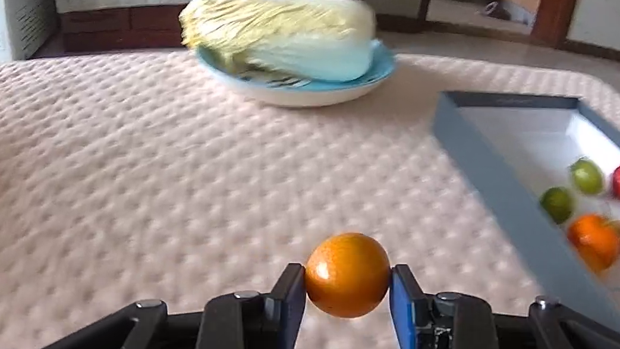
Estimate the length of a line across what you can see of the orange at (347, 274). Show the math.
True size ≈ 2.9 cm
Opposite edges: (347, 232), (347, 318)
Size in the image = 318 - 232 = 86 px
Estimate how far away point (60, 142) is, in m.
0.31
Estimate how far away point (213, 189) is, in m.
0.29
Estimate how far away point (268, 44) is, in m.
0.40
